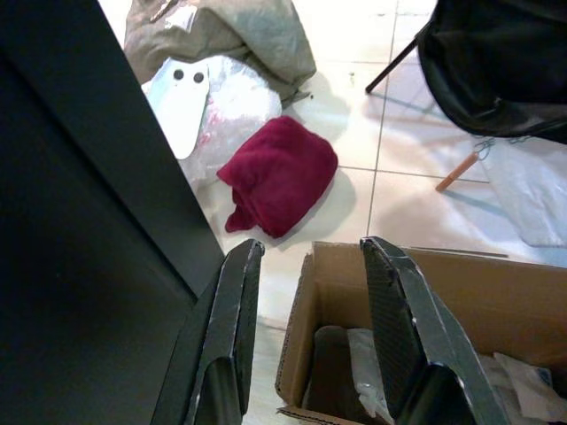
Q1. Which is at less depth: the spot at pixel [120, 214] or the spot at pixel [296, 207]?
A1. spot at pixel [120, 214]

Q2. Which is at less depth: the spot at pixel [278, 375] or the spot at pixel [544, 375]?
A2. spot at pixel [278, 375]

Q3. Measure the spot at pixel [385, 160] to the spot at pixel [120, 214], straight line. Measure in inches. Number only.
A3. 31.9

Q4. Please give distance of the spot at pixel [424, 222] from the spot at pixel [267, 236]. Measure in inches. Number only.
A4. 16.5

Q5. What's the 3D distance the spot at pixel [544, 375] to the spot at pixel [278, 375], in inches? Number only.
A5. 19.7

